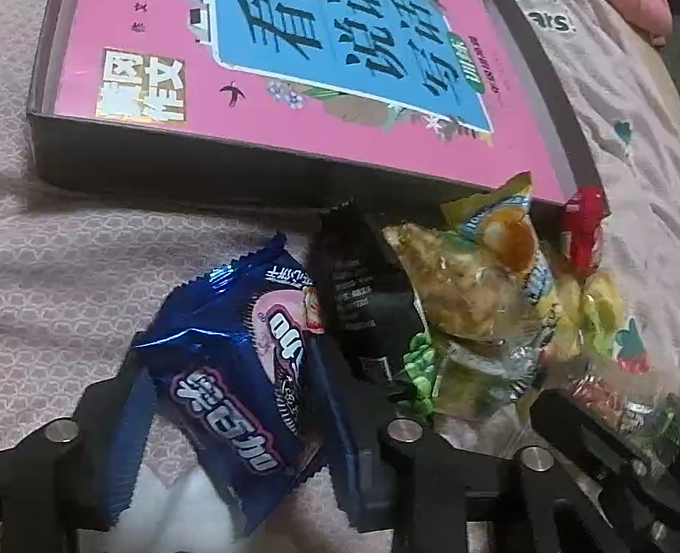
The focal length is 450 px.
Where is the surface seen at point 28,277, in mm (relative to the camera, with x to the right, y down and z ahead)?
(-83, 2, 100)

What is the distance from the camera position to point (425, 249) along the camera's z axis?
154 mm

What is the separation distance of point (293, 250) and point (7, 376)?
0.097 m

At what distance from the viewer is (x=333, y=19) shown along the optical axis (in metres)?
0.203

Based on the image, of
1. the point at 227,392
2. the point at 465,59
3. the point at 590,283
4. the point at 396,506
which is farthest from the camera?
the point at 465,59

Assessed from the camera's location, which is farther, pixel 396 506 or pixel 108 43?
pixel 108 43

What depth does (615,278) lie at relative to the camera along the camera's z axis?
28.1 cm

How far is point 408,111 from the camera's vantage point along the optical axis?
0.209 meters

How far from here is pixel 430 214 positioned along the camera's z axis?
0.181 metres

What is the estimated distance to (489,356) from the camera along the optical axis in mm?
159

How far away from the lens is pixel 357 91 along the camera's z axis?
194mm

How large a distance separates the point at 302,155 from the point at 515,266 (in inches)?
3.96

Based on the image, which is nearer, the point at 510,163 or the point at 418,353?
the point at 418,353

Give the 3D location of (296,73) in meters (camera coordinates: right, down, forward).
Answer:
(-0.016, -0.086, 0.177)

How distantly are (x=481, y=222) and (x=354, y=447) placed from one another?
0.402ft

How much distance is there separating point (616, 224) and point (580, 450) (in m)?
0.228

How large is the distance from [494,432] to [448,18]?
262 millimetres

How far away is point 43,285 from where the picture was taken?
4.04 inches

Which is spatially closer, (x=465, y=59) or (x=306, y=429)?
(x=306, y=429)

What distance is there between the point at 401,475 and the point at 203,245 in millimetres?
90

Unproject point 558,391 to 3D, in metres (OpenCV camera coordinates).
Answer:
(0.083, 0.043, 0.151)

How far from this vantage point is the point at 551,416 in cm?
14.9

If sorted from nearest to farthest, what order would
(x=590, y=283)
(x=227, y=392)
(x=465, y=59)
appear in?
(x=227, y=392) → (x=590, y=283) → (x=465, y=59)
